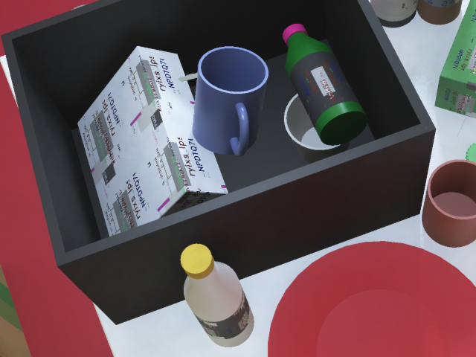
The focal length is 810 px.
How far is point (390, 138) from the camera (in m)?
0.806
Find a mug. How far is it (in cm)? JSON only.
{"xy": [227, 107], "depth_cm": 86.8}
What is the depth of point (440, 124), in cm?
105.0
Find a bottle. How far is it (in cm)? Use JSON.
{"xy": [323, 88], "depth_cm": 93.0}
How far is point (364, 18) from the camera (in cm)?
88.0
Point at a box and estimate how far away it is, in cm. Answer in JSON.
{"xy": [147, 144], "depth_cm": 94.2}
